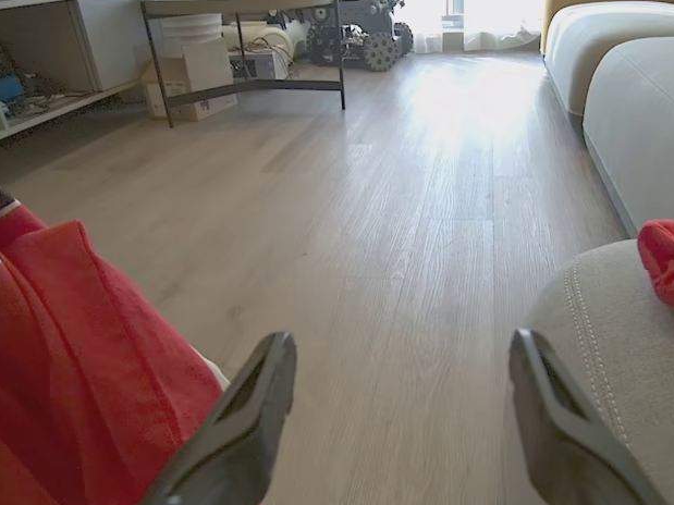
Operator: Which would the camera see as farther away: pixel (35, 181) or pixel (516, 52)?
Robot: Pixel (516, 52)
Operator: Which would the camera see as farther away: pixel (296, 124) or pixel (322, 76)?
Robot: Pixel (322, 76)
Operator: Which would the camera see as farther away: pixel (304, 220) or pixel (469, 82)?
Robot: Pixel (469, 82)
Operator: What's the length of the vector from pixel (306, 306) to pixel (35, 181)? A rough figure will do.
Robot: 4ft
